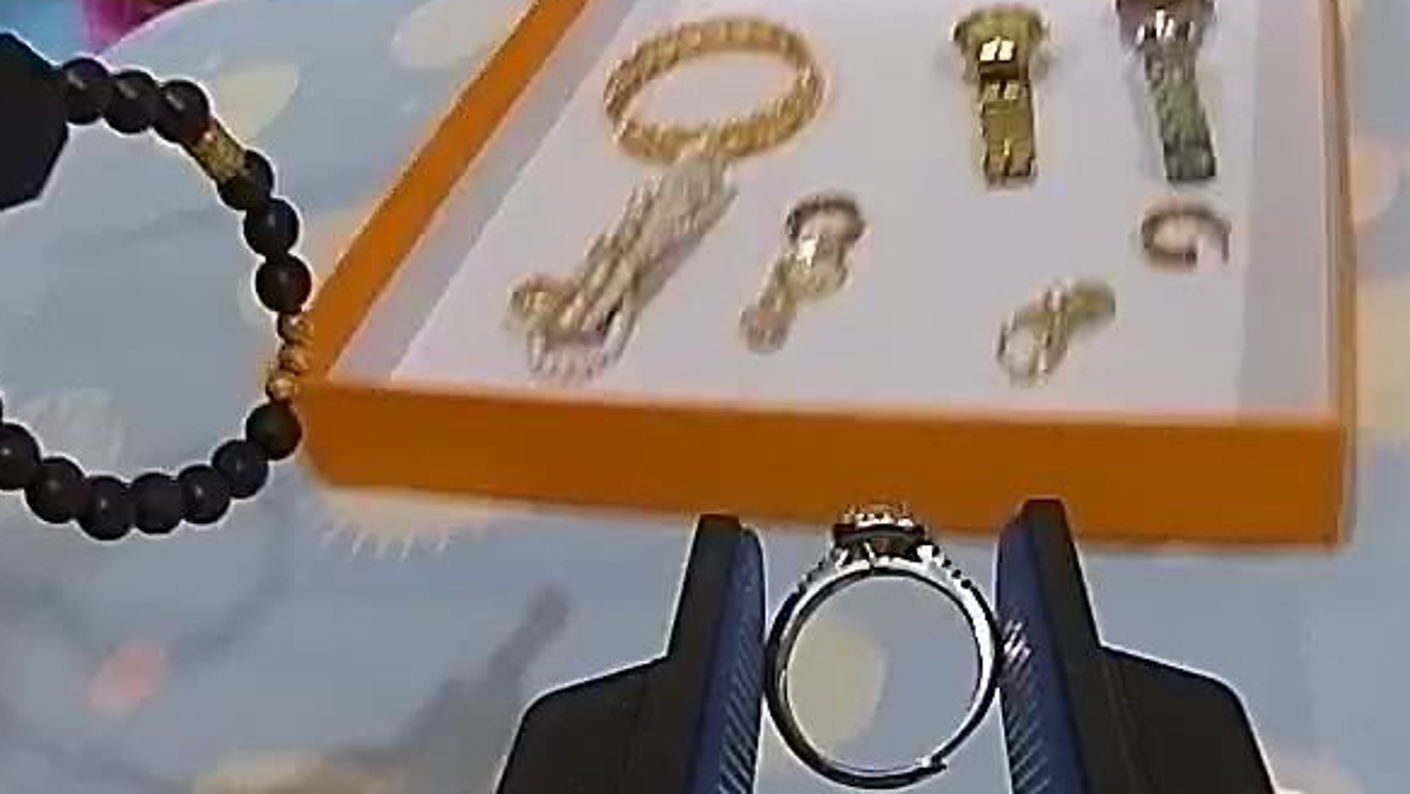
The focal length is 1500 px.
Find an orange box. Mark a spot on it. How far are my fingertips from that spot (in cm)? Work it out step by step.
Where the fingertips would meet: at (895, 609), depth ≈ 12.9 cm
Orange box: at (411, 421), depth ≈ 27.7 cm
Forward = object depth − fingertip depth = 27.7 − 12.9 = 14.8 cm
Right of the fingertips ≈ -9.2 cm
Down from the fingertips ≈ 0.7 cm
Straight-line distance = √(forward² + right² + down²) = √(14.8² + (-9.2)² + 0.7²) = 17.4 cm
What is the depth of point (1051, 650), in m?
0.100
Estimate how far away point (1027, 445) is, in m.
0.243
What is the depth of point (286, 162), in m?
0.416
